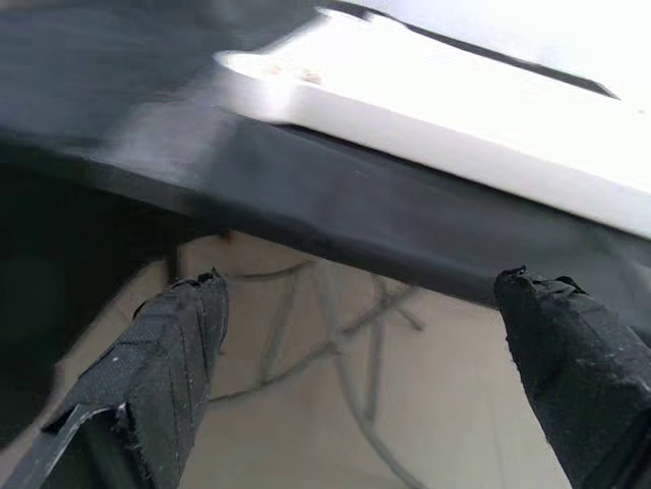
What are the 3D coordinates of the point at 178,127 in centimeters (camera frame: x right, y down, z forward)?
(-9.5, -7.2, 25.8)

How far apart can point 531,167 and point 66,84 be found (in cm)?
31.7

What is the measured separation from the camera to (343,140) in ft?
0.964

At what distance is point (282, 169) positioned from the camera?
250 millimetres

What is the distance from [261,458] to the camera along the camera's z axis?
80.0cm

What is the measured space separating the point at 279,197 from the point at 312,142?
0.079 meters

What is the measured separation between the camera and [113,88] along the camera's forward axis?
0.924 ft

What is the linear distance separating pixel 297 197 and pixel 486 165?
13.8cm

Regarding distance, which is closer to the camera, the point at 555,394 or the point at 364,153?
the point at 555,394

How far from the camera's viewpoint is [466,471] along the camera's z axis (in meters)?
0.862

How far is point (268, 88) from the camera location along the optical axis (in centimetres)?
27.5

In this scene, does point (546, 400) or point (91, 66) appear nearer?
point (546, 400)

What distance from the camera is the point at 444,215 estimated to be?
0.254 m

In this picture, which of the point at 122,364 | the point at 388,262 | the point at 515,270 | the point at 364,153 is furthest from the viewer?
the point at 364,153

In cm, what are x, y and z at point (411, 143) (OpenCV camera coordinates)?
(5.7, -6.8, 28.2)

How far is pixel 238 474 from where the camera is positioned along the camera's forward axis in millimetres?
769

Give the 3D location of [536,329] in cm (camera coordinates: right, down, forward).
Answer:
(4.3, 1.8, 8.4)

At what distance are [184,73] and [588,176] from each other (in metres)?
0.308

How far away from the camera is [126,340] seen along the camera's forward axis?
0.070 m

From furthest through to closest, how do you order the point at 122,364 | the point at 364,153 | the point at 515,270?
the point at 364,153 > the point at 515,270 > the point at 122,364

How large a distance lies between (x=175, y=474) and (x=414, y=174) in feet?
0.807

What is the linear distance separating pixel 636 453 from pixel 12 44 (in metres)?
0.413
